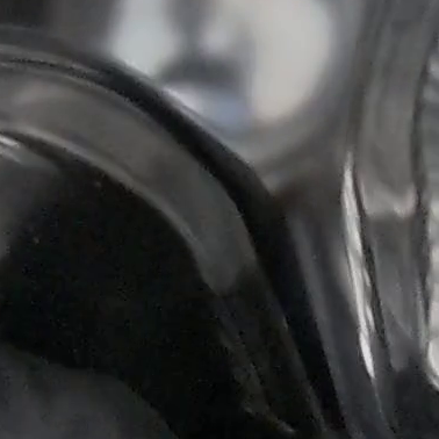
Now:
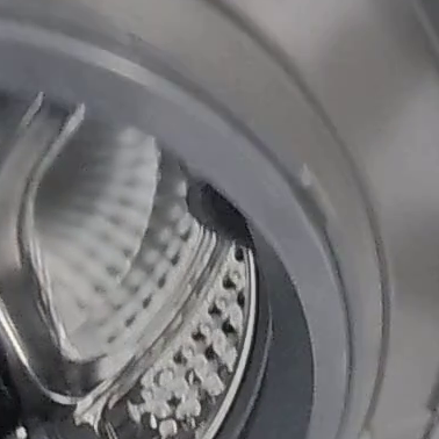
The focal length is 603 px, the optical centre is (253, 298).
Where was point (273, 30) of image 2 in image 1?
out of view
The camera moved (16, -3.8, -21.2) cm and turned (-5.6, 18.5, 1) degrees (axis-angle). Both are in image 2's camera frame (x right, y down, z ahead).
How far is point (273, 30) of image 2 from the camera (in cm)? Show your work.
In image 1: out of view, so can't triangulate
Estimated depth: about 15.2 cm
